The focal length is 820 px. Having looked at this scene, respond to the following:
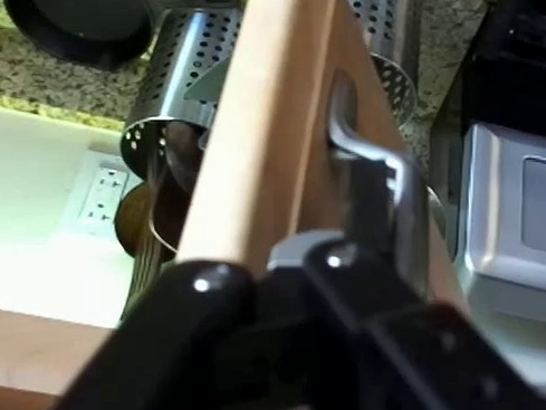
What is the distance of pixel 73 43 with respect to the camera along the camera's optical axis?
948mm

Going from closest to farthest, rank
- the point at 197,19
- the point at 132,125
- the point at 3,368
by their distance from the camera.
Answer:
1. the point at 3,368
2. the point at 132,125
3. the point at 197,19

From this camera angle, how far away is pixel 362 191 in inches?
5.80

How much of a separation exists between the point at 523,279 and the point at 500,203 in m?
0.077

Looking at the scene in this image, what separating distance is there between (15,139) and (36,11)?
14.3cm

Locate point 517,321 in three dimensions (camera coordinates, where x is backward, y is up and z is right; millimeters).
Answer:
(-827, -120, 252)

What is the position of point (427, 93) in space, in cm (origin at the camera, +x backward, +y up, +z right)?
(-95.9, 13.4, 18.5)

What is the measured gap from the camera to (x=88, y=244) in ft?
2.815

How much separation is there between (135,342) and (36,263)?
2.500 feet

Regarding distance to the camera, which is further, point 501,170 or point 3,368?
point 501,170

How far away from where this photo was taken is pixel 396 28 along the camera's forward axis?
2.373ft

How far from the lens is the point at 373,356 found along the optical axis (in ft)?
0.326

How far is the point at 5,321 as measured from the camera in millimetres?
463

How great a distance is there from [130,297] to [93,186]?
0.144 m

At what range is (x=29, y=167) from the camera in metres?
0.900

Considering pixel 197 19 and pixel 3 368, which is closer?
pixel 3 368

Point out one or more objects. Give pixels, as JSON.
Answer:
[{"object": "swung door", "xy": [252, 108]}]

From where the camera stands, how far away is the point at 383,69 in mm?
699
